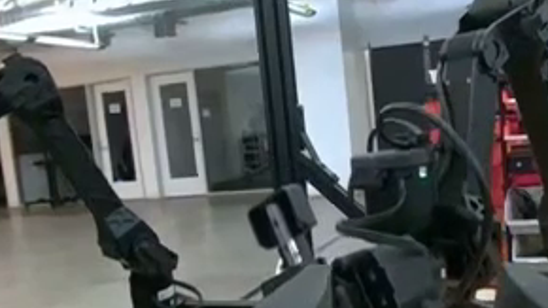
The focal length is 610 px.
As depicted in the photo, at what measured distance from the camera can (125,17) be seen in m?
5.519

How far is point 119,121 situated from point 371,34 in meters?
2.270

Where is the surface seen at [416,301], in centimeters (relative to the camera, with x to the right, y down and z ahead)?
(9.6, 9.9, 39.8)

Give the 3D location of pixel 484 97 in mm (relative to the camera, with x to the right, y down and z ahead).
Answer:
(186, -50, 524)

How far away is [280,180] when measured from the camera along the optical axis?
31.05 inches

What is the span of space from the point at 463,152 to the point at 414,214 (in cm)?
7.0

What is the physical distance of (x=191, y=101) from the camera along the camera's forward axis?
536.9cm

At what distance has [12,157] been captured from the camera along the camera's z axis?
18.303 feet

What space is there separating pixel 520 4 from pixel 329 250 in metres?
0.296

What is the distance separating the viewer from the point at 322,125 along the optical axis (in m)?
5.170

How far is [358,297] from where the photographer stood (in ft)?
1.377

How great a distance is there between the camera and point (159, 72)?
5436 millimetres

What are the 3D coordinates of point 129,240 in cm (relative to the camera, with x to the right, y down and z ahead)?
(-19.3, 12.0, 86.4)

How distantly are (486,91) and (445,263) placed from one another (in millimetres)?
158

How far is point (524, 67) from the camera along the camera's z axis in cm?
59.9

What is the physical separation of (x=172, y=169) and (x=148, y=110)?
0.543 metres

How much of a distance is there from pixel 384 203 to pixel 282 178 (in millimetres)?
326

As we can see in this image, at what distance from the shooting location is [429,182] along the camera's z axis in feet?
1.524
